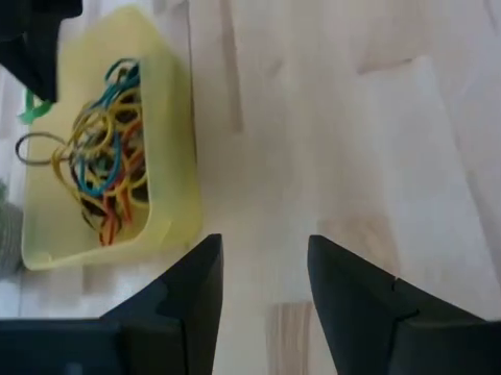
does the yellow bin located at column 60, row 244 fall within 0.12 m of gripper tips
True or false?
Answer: false
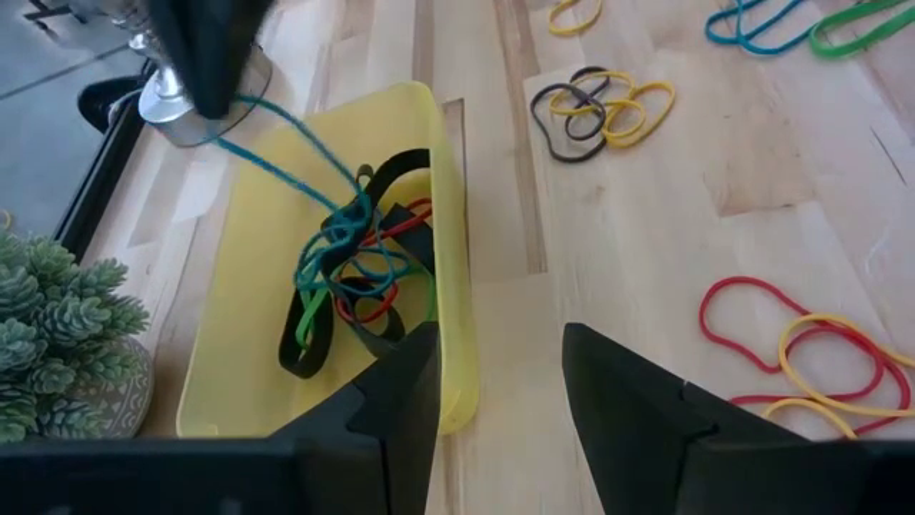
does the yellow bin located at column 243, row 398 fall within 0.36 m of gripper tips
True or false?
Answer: true
